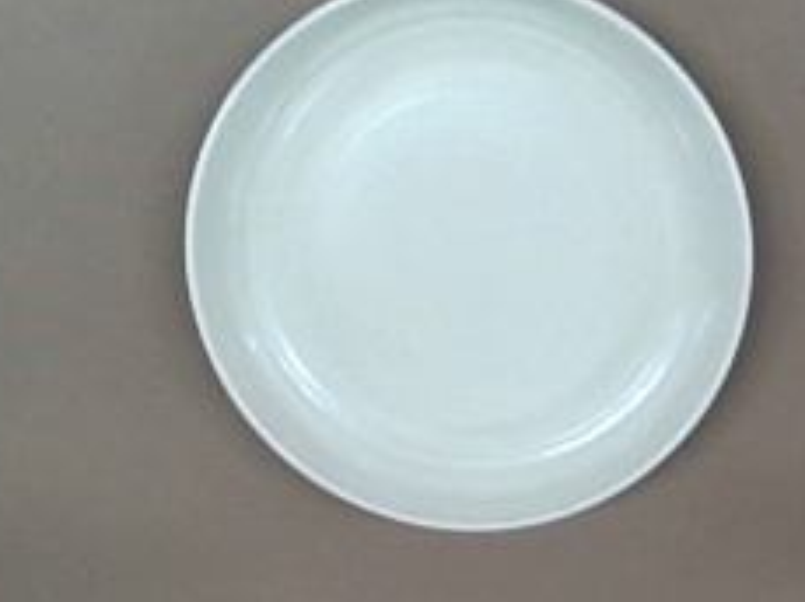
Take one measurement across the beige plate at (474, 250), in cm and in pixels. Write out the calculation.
Actual size ≈ 19.8 cm
Opposite edges: (187, 250), (754, 250)
Size in pixels = 754 - 187 = 567 px
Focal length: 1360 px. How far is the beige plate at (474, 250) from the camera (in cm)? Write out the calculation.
Depth = focal length × actual size / size in pixels = 1360 × 19.8 / 567 = 47.5 cm
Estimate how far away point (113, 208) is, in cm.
49.4
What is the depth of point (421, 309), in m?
0.497
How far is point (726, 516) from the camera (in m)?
0.528
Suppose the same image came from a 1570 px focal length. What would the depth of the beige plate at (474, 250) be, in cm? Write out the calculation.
Depth = focal length × actual size / size in pixels = 1570 × 19.8 / 567 = 54.8 cm
